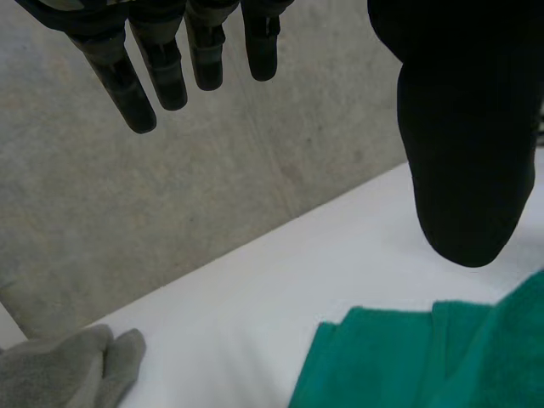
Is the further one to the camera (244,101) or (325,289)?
(244,101)

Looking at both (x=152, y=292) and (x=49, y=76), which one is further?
(x=152, y=292)

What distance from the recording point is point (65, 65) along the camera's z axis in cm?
56.3

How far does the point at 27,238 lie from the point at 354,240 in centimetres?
57.1

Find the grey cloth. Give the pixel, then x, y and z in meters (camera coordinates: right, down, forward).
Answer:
(69, 374), at (-0.252, 0.208, 0.409)

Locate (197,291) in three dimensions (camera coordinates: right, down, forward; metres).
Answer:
(-0.134, 0.151, 0.592)

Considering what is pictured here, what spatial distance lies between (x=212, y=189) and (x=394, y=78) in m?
0.524

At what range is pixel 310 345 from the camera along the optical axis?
35.9 centimetres

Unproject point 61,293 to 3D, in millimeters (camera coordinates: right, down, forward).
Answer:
(-397, 163, 621)

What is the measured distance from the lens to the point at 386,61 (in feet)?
2.623

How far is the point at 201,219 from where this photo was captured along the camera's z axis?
0.695 metres

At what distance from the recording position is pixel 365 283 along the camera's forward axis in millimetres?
427

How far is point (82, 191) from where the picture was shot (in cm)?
60.6

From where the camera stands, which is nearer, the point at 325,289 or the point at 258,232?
the point at 325,289

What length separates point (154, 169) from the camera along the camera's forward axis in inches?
25.39

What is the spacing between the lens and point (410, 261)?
437 millimetres

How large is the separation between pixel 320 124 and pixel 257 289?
0.419m

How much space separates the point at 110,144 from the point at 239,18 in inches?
13.74
